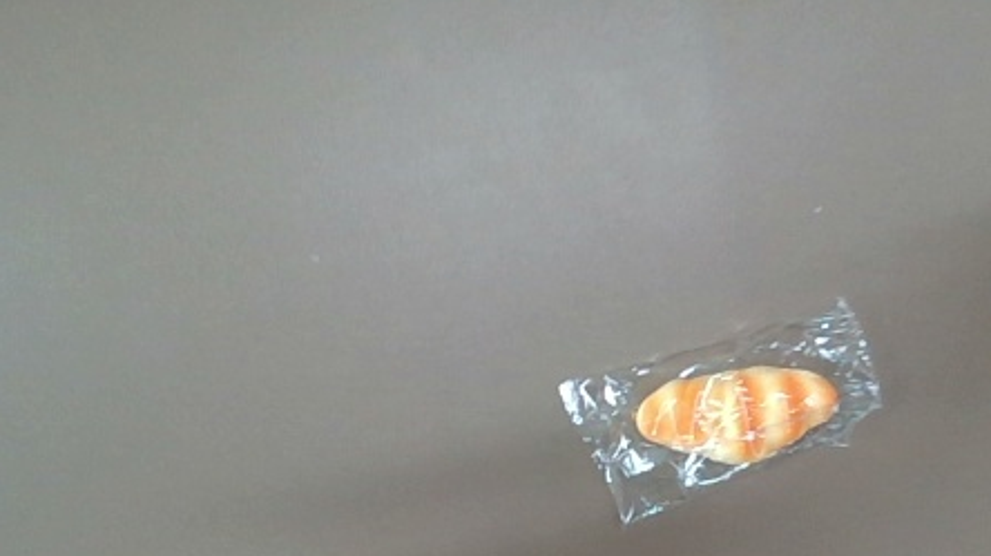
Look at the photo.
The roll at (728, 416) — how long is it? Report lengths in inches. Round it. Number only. 5
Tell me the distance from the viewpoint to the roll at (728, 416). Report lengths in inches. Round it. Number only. 23
